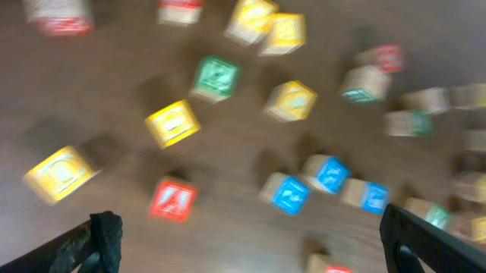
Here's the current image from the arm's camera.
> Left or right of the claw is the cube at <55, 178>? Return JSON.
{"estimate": "left"}
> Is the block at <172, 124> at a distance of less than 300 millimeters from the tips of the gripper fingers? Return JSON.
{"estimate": true}
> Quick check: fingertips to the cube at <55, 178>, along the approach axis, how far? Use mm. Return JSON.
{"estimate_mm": 83}
